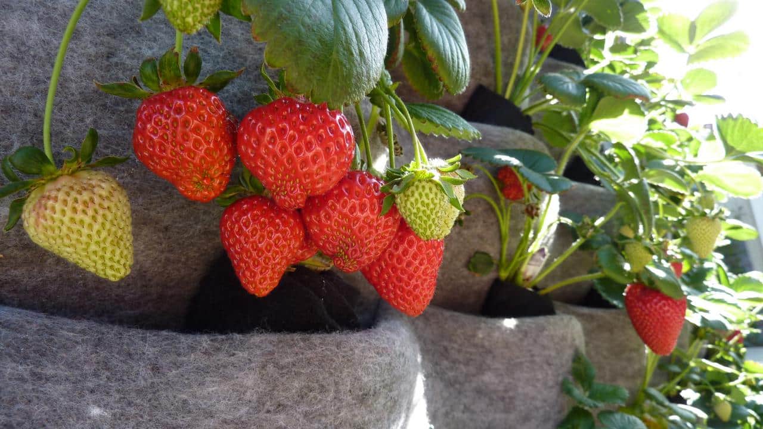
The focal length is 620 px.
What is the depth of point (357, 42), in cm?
16.6
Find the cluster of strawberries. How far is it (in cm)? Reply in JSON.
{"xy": [291, 192], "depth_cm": 18.8}
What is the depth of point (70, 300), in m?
0.230
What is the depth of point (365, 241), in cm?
20.5
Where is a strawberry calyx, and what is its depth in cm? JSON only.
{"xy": [168, 77], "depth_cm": 18.9}
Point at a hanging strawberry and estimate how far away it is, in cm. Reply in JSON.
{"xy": [182, 124], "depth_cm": 18.2}
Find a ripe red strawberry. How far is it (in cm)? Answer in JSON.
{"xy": [296, 149], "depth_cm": 18.3}
